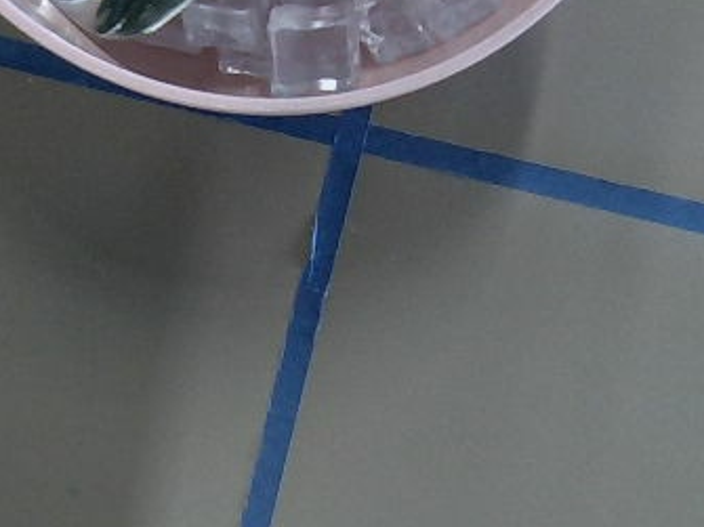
Of point (297, 127) and point (232, 103), the more remote from the camera is point (297, 127).
The camera is separated from point (240, 166) by 329mm.
The direct distance between point (240, 166) and point (297, 127) works out to 23mm.
The distance between the camera and point (68, 284) comes out to 323mm.
